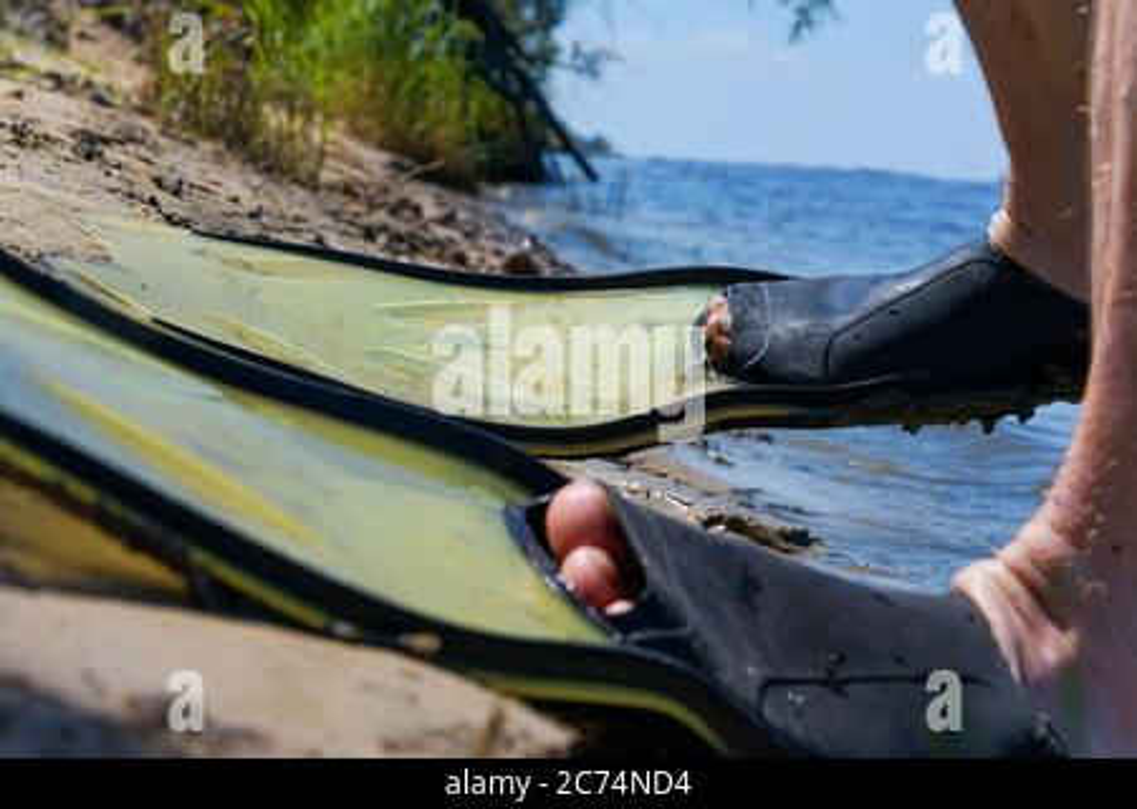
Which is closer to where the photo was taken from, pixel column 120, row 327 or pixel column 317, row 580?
pixel column 317, row 580
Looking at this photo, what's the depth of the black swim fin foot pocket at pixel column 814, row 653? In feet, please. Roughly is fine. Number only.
4
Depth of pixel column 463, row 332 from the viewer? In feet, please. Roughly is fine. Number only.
5
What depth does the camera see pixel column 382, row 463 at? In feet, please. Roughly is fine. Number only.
4
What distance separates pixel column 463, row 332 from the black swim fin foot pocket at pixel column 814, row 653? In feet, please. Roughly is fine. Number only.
2
